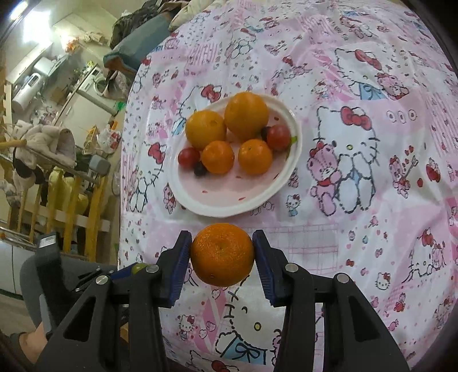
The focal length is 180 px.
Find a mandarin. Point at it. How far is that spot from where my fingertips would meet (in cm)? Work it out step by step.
Where the fingertips would meet: pixel (223, 239), depth ≈ 12.9 cm
Mandarin: pixel (221, 254), depth ≈ 10.1 cm
Forward = object depth - fingertip depth = 10.1 - 12.9 = -2.8 cm
Right of the fingertips ≈ -0.1 cm
Down from the fingertips ≈ 0.1 cm
Straight-line distance = sqrt(forward^2 + right^2 + down^2) = sqrt((-2.8)^2 + (-0.1)^2 + 0.1^2) = 2.8 cm
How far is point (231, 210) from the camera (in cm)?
19.1
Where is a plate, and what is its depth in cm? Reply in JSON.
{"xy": [229, 205], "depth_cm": 20.7}
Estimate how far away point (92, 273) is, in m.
0.185
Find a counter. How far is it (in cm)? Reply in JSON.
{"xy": [357, 229], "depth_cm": 13.6}
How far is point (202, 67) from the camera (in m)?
0.346
